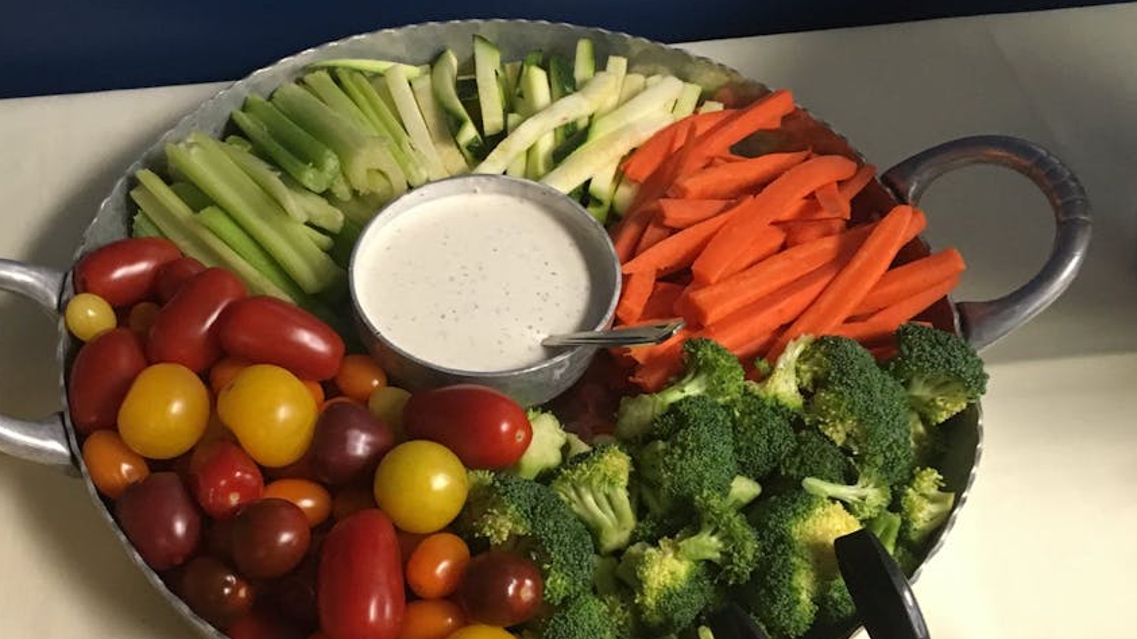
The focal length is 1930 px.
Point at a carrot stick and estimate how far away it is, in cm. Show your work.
Location: (765, 212)
Edges: (689, 274), (846, 157)
Apparent span = √((846 - 689)² + (274 - 157)²) = 196 px
Actual span ≈ 8.3 cm
Distance from the camera = focal length × actual span / apparent span = 1930 × 8.3 / 196 = 81.7 cm
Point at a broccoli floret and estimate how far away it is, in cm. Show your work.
Location: (532, 529)
Edges: (471, 480), (590, 577)
Apparent span = √((590 - 471)² + (577 - 480)²) = 154 px
Actual span ≈ 5.6 cm
Distance from the camera = focal length × actual span / apparent span = 1930 × 5.6 / 154 = 70.2 cm
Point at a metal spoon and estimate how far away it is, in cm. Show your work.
Location: (617, 335)
Edges: (542, 343), (684, 326)
Apparent span = √((684 - 542)² + (343 - 326)²) = 143 px
Actual span ≈ 5.7 cm
Distance from the camera = focal length × actual span / apparent span = 1930 × 5.7 / 143 = 76.9 cm
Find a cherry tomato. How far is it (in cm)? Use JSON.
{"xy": [362, 583], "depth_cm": 67.5}
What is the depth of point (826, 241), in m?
0.814
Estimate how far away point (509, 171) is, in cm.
87.6
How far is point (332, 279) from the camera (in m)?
0.832
